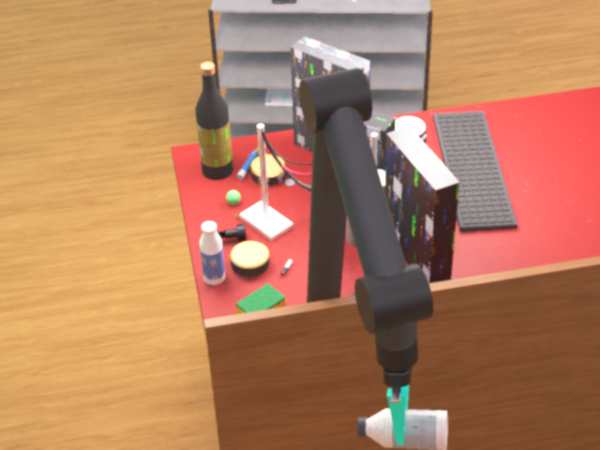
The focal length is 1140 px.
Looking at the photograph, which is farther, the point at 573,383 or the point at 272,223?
the point at 272,223

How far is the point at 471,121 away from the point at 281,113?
3.747ft

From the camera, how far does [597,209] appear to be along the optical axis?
2609mm

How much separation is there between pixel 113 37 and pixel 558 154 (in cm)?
256.0

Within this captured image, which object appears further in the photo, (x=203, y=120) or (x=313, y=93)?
(x=203, y=120)

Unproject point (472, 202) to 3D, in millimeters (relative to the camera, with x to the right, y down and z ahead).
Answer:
(394, -50, 2612)

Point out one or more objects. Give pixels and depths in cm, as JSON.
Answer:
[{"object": "keyboard", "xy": [474, 171], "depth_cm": 270.2}, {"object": "bottle", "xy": [416, 429], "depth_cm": 178.5}]

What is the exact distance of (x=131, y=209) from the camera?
3.974 m

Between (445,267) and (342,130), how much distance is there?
0.776 m

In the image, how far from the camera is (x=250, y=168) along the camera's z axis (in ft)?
8.871

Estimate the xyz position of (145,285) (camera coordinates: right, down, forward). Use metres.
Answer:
(-0.499, 0.196, 3.692)

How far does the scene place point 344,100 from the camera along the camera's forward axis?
171.3cm

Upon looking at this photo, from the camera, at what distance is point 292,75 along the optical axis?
8.784 feet

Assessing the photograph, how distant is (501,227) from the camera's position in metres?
2.561

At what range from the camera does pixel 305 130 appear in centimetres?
276.2

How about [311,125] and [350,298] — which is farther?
[350,298]

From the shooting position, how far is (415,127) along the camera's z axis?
2620mm

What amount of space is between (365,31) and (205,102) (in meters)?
1.252
